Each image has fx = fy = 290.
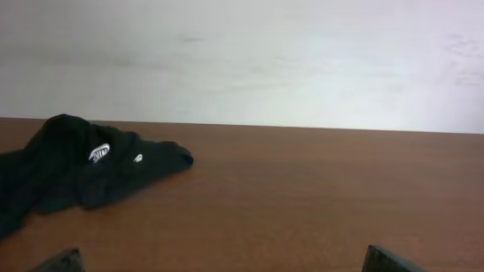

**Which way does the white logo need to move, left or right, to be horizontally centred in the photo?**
Right

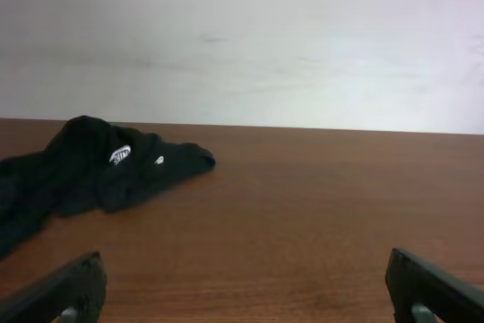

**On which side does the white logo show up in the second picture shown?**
Left

